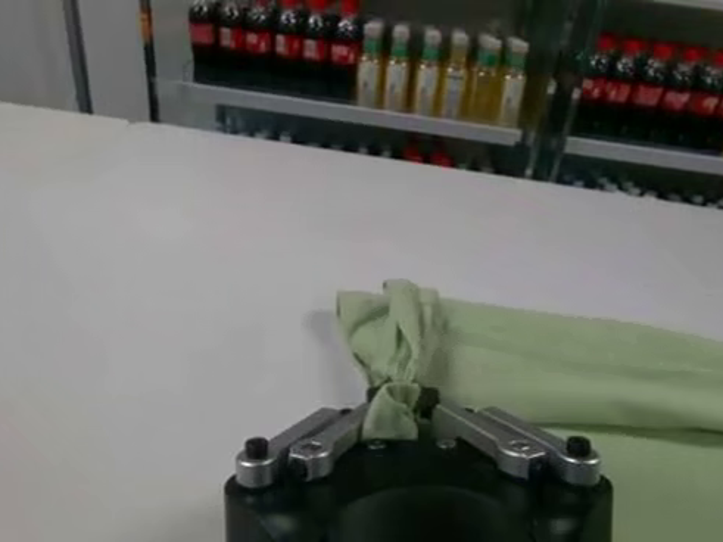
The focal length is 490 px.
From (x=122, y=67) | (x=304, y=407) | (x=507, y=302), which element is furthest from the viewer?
(x=122, y=67)

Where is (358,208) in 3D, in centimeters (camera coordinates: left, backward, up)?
(0.2, -45.1, 5.8)

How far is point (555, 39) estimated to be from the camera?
109.2 centimetres

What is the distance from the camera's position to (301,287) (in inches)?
12.69

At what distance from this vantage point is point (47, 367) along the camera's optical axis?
0.236 metres

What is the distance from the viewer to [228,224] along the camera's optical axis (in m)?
0.390

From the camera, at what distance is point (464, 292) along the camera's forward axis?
13.52 inches

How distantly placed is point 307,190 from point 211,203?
3.70 inches

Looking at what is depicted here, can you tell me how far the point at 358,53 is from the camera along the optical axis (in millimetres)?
1216

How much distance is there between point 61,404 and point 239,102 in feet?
3.855

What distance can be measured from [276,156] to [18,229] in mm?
268

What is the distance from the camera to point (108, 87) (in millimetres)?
1932

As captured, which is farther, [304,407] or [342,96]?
[342,96]

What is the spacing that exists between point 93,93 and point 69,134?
1.701m

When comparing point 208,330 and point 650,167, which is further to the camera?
point 650,167

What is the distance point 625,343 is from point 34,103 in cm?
235.9

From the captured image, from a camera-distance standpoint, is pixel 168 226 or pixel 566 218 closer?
pixel 168 226

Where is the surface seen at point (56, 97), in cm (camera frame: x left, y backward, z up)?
(122.2, -196.9, 69.3)

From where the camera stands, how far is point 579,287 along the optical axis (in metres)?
0.368

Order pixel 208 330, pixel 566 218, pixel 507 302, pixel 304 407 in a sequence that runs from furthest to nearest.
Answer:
pixel 566 218 → pixel 507 302 → pixel 208 330 → pixel 304 407

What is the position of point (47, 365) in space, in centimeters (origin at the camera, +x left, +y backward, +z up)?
(15.2, -23.7, -4.6)

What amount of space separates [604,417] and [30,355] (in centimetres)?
29.9

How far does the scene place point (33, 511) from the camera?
0.175m
